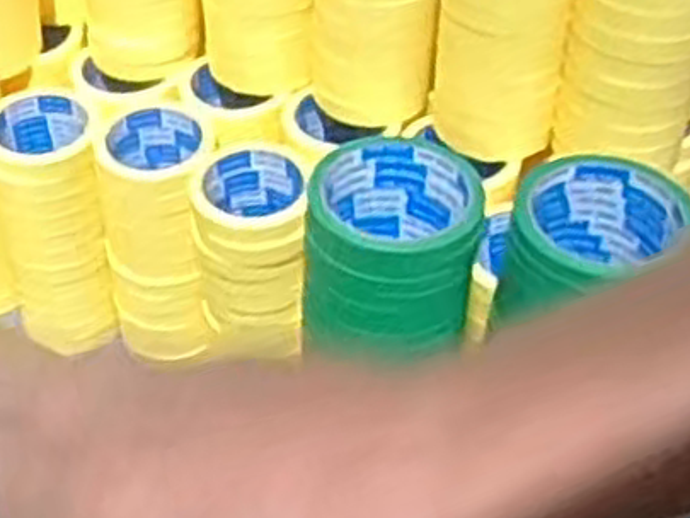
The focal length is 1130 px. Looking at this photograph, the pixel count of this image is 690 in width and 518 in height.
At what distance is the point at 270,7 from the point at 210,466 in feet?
2.271

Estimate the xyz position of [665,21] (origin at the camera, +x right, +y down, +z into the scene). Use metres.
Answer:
(0.216, -0.161, 0.770)

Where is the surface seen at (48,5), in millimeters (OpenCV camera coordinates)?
(-254, -217, 944)

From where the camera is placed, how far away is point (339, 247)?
605mm

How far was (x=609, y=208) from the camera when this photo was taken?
63.4cm

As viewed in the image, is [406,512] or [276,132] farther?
[276,132]

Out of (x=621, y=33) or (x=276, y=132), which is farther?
(x=276, y=132)

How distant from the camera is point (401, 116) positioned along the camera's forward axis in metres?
0.898

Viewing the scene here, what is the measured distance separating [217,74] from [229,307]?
0.665 feet

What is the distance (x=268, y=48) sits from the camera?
92.2 centimetres

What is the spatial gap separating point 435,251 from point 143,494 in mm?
371

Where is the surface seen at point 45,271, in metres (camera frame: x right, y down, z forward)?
(-0.266, 0.011, 0.987)

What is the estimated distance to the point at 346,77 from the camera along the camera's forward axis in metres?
0.882

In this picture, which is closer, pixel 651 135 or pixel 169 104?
pixel 651 135

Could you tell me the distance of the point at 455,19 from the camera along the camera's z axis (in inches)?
32.76

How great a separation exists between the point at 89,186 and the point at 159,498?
707 mm

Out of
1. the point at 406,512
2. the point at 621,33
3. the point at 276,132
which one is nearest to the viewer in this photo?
the point at 406,512

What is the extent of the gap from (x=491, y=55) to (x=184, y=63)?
27.2 centimetres

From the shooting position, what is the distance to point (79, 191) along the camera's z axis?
3.017 ft

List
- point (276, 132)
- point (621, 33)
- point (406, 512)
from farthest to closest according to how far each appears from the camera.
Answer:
point (276, 132)
point (621, 33)
point (406, 512)

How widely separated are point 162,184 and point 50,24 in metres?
0.210

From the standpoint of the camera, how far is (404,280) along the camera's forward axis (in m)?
0.606

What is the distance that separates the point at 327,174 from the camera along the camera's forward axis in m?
0.618
